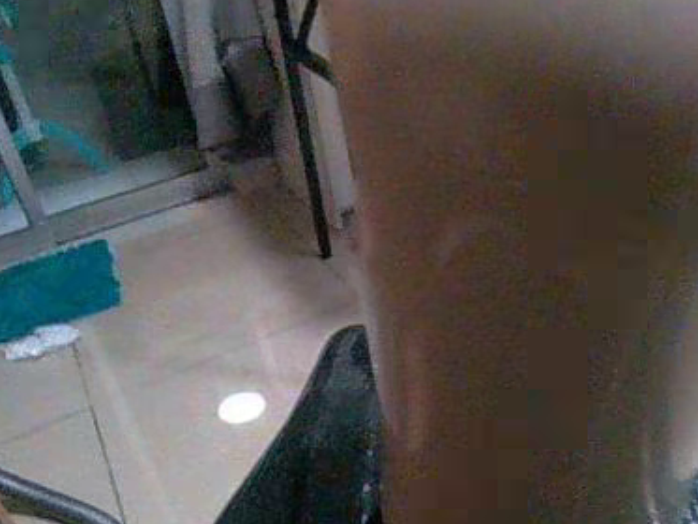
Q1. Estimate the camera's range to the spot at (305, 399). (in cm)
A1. The spot at (305, 399) lies at roughly 7.4 centimetres from the camera.

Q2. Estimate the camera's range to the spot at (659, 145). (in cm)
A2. The spot at (659, 145) lies at roughly 4.6 centimetres from the camera.

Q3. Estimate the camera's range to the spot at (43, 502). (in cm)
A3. The spot at (43, 502) lies at roughly 104.6 centimetres from the camera.

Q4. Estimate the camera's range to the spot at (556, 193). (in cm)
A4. The spot at (556, 193) lies at roughly 4.9 centimetres from the camera.

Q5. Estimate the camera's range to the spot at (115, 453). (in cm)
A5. The spot at (115, 453) lies at roughly 115.9 centimetres from the camera.

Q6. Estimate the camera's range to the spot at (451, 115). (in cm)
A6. The spot at (451, 115) lies at roughly 5.0 centimetres from the camera.

